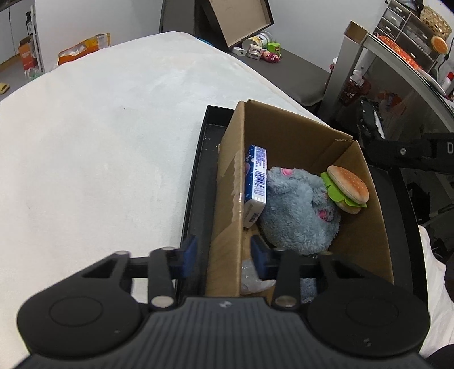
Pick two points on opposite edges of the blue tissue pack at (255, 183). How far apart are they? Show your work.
True size ≈ 7.9 cm
Endpoints: (254, 222), (257, 146)
Size in the image = √((257 − 254)² + (222 − 146)²) = 76 px
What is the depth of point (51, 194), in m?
0.200
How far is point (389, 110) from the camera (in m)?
0.494
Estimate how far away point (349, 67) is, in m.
0.350
